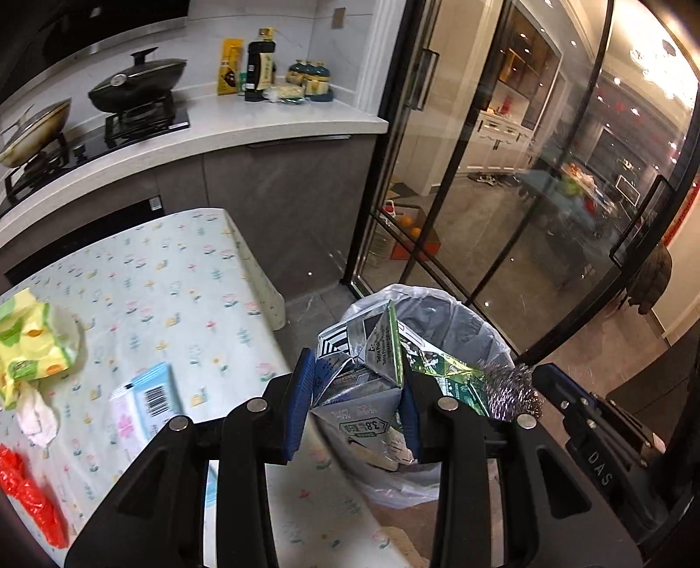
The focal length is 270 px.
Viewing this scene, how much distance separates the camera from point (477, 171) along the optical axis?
0.588m

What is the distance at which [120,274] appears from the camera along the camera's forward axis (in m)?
0.275

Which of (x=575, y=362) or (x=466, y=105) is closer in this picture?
(x=466, y=105)

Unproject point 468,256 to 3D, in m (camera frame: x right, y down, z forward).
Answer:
(0.330, -0.078, 0.703)

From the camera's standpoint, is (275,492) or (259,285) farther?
(259,285)

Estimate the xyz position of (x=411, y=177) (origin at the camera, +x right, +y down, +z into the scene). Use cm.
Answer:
(19.3, -34.0, 79.7)

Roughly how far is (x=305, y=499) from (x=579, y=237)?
0.638m

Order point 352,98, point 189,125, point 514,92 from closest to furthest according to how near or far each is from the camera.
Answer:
point 514,92, point 189,125, point 352,98

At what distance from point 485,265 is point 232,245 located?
0.615 meters

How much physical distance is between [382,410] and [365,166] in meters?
0.828

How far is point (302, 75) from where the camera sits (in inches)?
28.68

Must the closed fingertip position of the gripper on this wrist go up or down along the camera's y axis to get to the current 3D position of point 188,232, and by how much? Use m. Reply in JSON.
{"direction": "up", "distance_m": 0.113}

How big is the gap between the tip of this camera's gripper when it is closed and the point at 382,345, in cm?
2.5

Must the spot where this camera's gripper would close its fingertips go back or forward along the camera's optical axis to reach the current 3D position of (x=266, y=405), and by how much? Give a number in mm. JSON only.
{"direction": "back", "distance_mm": 56}

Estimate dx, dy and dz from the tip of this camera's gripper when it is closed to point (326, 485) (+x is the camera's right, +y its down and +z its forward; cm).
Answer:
(-2.1, 13.7, 5.1)

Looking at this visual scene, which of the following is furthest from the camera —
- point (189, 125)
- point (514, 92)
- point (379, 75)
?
point (379, 75)

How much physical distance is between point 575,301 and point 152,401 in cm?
74.9

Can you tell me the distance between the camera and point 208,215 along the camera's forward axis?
38.0cm

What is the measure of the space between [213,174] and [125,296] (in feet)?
1.337

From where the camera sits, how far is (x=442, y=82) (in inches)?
22.17

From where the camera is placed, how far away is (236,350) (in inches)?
9.87

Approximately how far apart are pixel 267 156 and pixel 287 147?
58mm

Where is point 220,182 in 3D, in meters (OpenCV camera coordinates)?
(-0.321, -0.250, 0.575)

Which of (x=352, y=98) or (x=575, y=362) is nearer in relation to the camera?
(x=352, y=98)

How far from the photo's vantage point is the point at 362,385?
0.098 metres

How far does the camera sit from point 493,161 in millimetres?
538

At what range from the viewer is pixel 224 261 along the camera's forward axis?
1.065ft
